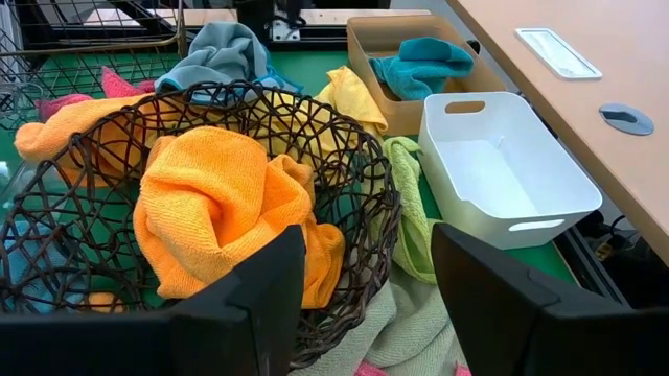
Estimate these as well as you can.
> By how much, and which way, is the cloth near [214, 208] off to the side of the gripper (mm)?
left by 97
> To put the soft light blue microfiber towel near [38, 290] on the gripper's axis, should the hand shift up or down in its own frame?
down
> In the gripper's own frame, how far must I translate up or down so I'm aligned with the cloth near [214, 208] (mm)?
down by 45
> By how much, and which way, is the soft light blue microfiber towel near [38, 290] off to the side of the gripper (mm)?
left by 236
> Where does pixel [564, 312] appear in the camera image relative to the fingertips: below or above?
below
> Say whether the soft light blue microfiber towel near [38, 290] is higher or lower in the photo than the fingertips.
lower
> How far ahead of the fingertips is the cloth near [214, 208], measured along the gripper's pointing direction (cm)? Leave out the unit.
12.9
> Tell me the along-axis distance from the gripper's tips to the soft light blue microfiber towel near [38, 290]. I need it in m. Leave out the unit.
0.115
